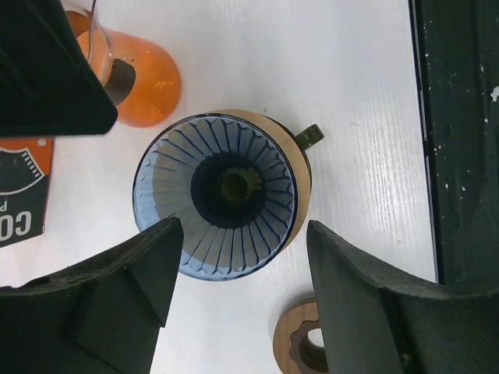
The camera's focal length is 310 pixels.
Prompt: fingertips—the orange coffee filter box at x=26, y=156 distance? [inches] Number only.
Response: 11.9

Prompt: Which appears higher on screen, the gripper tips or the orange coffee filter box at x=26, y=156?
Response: the orange coffee filter box at x=26, y=156

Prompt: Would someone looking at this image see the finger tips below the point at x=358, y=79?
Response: yes

